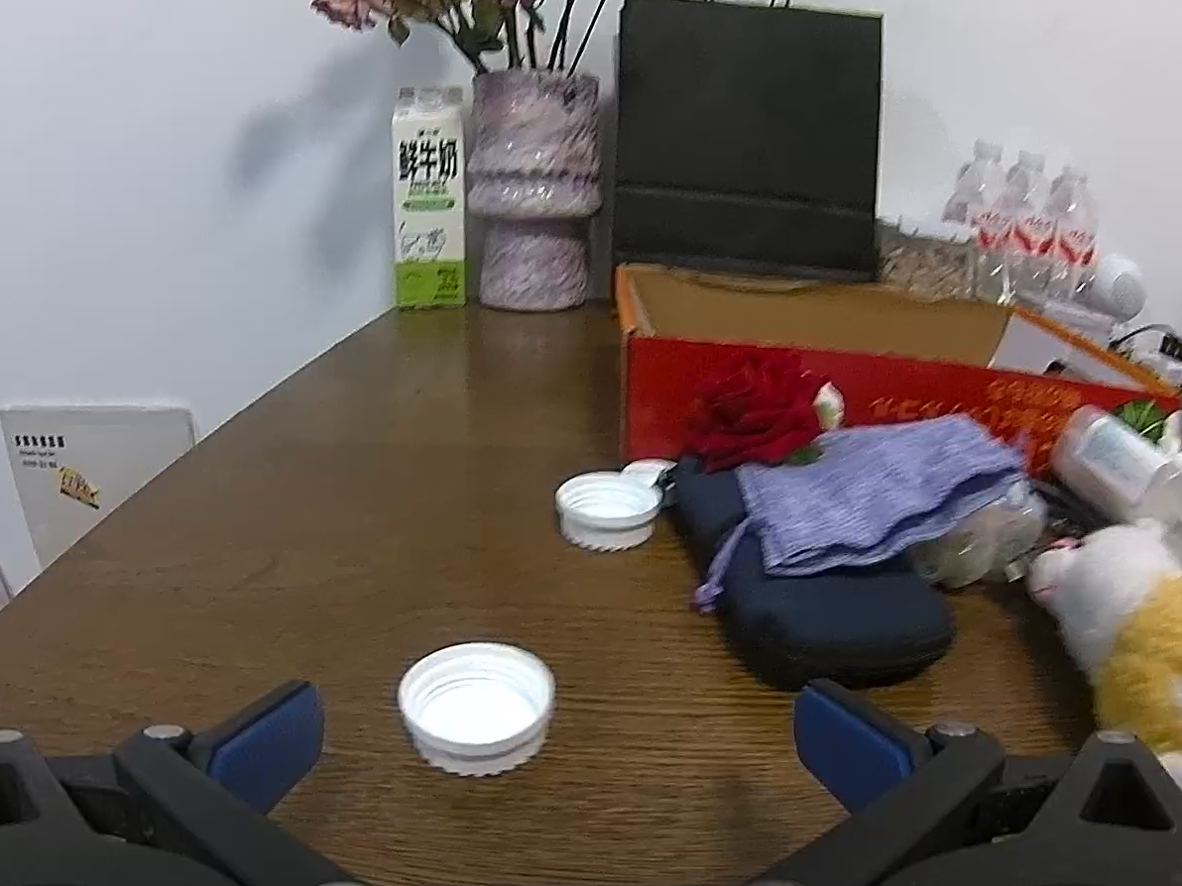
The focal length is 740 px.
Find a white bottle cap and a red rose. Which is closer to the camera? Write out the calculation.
White bottle cap: pixel (475, 701), depth ≈ 19.0 cm
Red rose: pixel (756, 415), depth ≈ 27.6 cm
Depths: 19.0 < 27.6
Answer: white bottle cap
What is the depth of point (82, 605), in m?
0.25
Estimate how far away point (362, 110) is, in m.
0.74
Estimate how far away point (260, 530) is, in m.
0.31
